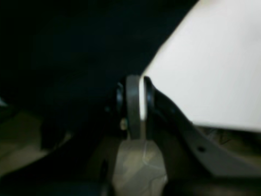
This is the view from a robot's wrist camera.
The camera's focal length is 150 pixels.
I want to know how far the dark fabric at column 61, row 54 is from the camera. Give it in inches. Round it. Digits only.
5
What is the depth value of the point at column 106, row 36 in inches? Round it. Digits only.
5
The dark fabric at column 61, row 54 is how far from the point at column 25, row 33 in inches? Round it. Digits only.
1
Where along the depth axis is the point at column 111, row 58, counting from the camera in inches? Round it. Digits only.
5
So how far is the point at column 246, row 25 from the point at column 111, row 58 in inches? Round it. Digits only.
6
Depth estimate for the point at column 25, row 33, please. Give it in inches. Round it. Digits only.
5
